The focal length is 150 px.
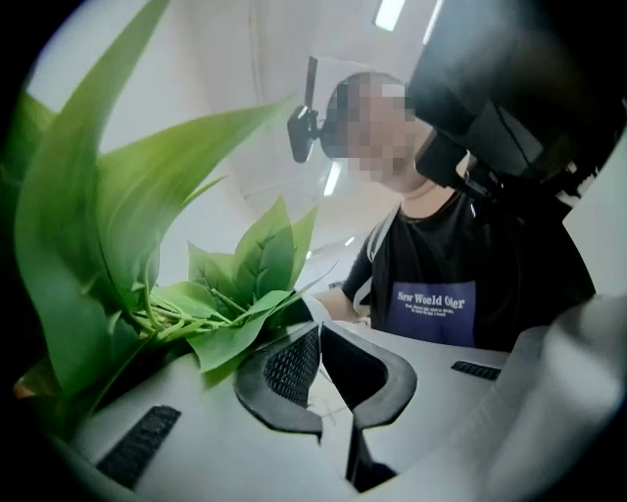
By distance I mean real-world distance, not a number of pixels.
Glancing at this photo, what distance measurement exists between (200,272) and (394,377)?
0.15 m

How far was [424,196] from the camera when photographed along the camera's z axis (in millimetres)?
239

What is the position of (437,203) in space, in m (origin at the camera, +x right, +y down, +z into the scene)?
(0.209, -0.083, 0.216)

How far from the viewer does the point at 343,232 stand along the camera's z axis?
421.6 cm

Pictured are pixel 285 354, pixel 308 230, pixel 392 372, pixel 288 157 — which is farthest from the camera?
pixel 288 157

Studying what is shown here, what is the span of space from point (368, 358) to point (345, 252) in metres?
4.40

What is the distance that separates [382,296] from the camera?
268mm

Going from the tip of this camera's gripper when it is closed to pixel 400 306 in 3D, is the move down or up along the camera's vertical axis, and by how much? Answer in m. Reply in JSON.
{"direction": "down", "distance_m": 0.042}

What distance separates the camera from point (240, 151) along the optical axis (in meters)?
1.60

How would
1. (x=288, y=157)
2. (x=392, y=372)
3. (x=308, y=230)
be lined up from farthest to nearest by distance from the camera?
(x=288, y=157)
(x=308, y=230)
(x=392, y=372)

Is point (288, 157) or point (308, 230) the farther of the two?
point (288, 157)

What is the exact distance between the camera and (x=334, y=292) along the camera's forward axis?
0.42 m

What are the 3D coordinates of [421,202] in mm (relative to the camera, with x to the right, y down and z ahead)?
(195, -91, 244)

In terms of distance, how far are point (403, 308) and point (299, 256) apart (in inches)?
8.29

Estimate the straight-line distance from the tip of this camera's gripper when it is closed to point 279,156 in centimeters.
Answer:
236.1

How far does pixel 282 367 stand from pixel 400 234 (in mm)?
281

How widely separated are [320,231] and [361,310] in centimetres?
368.2

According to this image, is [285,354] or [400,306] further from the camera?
[400,306]

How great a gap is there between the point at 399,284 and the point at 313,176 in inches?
90.39

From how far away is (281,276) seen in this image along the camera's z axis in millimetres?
110

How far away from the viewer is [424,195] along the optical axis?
0.24m

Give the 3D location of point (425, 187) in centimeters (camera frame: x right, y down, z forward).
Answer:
(19.9, -11.7, 23.1)

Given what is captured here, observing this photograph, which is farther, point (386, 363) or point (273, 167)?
point (273, 167)

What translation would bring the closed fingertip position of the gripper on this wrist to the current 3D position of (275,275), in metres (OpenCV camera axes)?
(-0.041, -0.034, 0.000)

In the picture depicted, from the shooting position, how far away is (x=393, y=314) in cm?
23.4

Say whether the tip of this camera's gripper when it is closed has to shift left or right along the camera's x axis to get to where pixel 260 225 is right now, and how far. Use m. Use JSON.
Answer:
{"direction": "left", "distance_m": 0.053}

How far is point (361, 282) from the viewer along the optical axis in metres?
0.37
